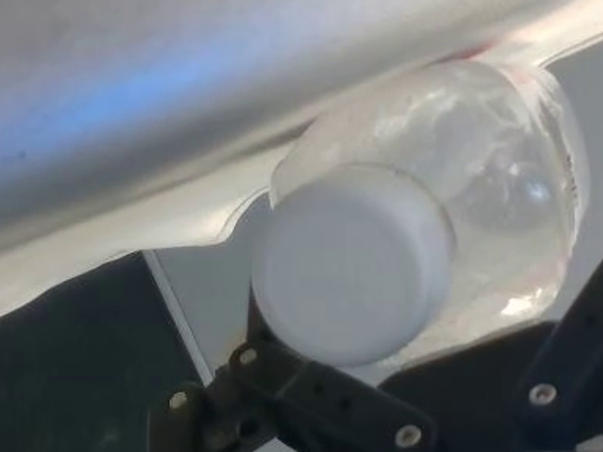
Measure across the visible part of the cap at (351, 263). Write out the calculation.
True size ≈ 3.0 cm
Edges: (284, 197), (420, 332)
Size in the image = √((420 − 284)² + (332 − 197)²) = 192 px
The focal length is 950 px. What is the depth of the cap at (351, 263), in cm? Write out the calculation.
Depth = focal length × true size ÷ size in the image = 950 × 3.0 ÷ 192 = 14.8 cm
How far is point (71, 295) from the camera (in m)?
1.18
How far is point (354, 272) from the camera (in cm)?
15.1
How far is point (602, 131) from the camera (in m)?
1.12
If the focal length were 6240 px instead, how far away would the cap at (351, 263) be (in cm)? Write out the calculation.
Depth = focal length × true size ÷ size in the image = 6240 × 3.0 ÷ 192 = 97.5 cm
